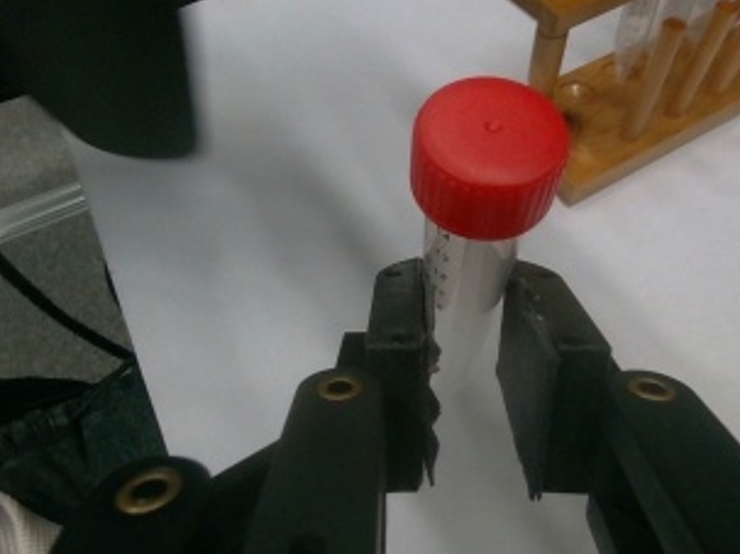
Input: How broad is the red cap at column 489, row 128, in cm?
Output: 1.6 cm
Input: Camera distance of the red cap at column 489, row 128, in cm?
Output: 5.6 cm
